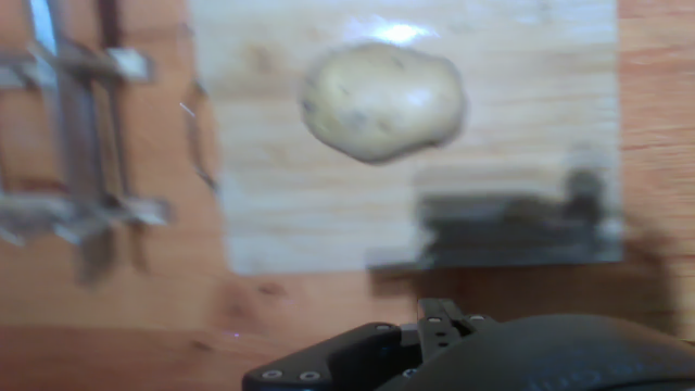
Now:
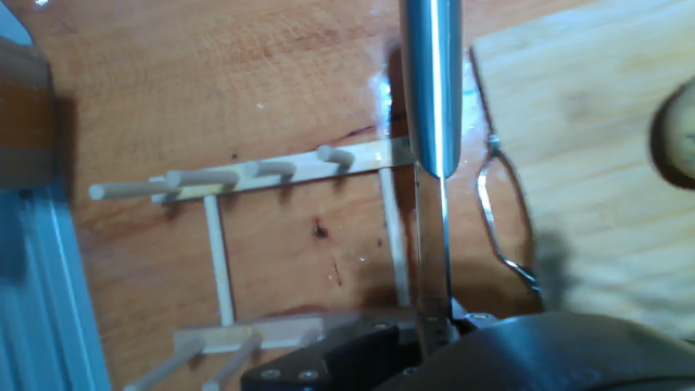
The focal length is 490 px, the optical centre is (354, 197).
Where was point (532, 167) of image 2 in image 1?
[219, 102]
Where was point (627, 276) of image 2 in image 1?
[277, 200]
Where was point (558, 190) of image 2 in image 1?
[236, 124]
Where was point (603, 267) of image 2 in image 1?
[261, 190]
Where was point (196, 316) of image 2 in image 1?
out of view
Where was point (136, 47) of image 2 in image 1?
out of view
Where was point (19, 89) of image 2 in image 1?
out of view
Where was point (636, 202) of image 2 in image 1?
[291, 145]
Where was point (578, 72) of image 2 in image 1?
[263, 31]
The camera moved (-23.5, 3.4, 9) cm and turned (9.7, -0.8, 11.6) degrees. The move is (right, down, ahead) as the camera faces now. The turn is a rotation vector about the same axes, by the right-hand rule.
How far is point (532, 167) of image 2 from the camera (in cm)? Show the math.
In image 1: (219, 102)
Lens distortion: small
Corrected for the turn = (219, 102) rotated by (-9.7, 0.8, -11.6) degrees = (220, 213)
Parallax in x = 220 − 532 = -312 px
Pixels from centre = 220 − 354 = -134 px
Depth = (focal length × move right − pixels from centre × move ahead) / parallax = (490 × (-23.5) − (-134) × 9) / (-312) = (-11515 − (-1206)) / (-312) = -10309 / (-312) = 33.0 cm
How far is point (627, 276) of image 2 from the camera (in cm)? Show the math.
In image 1: (277, 200)
Lens distortion: small
Corrected for the turn = (277, 200) rotated by (-9.7, 0.8, -11.6) degrees = (293, 298)
Parallax in x = 293 − 627 = -334 px
Pixels from centre = 293 − 354 = -61 px
Depth = (focal length × move right − pixels from centre × move ahead) / parallax = (490 × (-23.5) − (-61) × 9) / (-334) = (-11515 − (-549)) / (-334) = -10966 / (-334) = 32.8 cm
